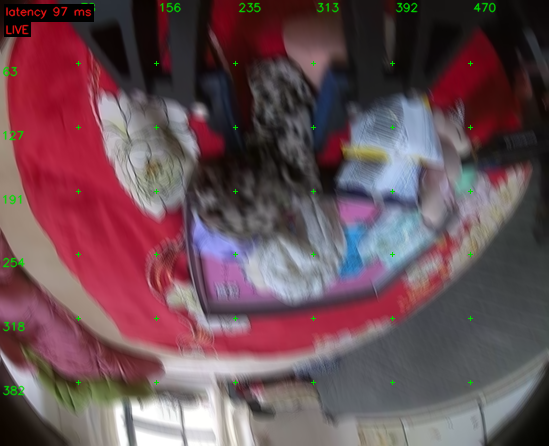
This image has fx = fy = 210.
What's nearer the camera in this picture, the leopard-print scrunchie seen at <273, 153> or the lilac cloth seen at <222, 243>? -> The leopard-print scrunchie is in front.
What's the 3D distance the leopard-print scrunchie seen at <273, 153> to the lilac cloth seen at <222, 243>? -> Straight line: 6.8 centimetres.
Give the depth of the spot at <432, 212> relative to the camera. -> The spot at <432, 212> sits about 14.9 centimetres away.
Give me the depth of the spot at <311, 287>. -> Looks like 16.8 centimetres.
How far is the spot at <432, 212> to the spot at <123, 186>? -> My estimate is 26.3 centimetres.
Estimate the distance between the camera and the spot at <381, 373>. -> Looks like 73.8 centimetres.
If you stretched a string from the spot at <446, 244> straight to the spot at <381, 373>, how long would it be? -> Looks like 94.5 centimetres.
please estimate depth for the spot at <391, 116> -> The spot at <391, 116> sits about 8.8 centimetres away.
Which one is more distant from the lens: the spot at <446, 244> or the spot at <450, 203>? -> The spot at <446, 244> is more distant.
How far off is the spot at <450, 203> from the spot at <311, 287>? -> Close to 15.2 centimetres.
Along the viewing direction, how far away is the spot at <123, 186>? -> 13.8 centimetres.
